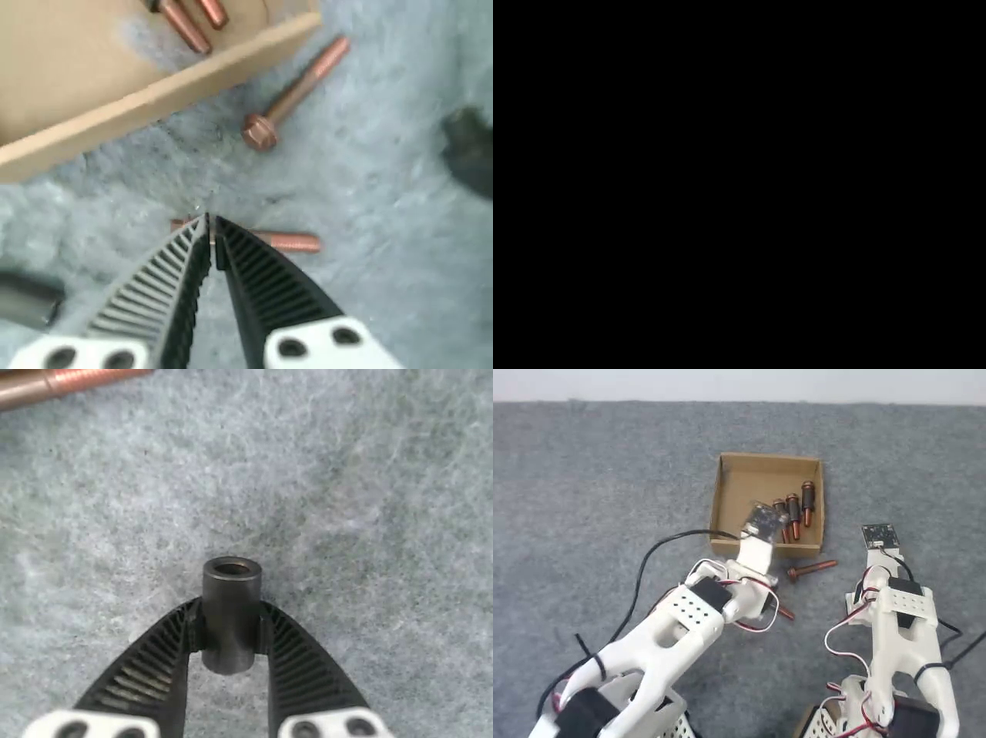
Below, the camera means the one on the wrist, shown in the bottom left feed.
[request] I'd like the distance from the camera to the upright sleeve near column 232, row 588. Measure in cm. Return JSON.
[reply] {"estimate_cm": 10.6}
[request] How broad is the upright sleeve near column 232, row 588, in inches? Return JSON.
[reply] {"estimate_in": 0.7}
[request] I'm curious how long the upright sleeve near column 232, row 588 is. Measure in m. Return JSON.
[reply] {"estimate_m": 0.040}
